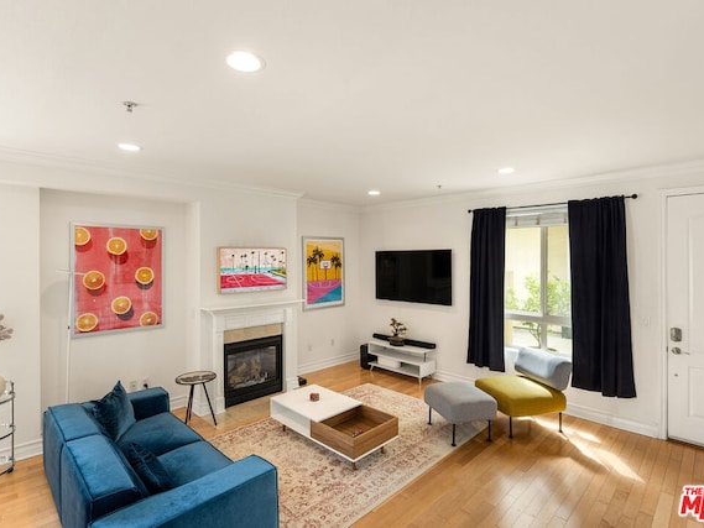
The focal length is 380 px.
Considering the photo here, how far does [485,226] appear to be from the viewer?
4787mm

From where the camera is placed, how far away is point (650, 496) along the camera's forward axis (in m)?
2.78

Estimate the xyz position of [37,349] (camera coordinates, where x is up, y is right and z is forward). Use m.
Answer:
(-0.75, -2.78, 3.25)

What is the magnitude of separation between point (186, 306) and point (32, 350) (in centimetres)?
147

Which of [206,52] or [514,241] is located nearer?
[206,52]

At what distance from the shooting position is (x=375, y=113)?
7.43ft

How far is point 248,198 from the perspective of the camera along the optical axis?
4.57 meters

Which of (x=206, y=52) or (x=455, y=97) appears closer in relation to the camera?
(x=206, y=52)

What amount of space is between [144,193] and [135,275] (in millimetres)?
909

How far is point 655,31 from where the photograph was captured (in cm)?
148

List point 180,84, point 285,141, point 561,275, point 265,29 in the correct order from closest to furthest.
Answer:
point 265,29 < point 180,84 < point 285,141 < point 561,275

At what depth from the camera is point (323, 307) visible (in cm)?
599

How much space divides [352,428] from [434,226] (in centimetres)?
310

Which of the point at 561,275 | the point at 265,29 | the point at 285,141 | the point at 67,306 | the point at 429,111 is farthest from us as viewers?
the point at 561,275

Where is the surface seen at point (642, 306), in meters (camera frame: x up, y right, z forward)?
(-0.41, 2.86, 3.77)

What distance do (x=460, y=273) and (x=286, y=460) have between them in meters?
3.23

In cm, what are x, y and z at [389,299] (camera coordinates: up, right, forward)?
(-57, 59, 602)

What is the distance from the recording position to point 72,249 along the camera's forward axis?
11.8ft

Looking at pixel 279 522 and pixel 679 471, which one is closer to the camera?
pixel 279 522

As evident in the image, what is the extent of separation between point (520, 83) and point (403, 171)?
75.5 inches

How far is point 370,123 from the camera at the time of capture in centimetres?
243

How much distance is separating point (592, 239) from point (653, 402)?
5.52 ft

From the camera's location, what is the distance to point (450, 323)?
208 inches
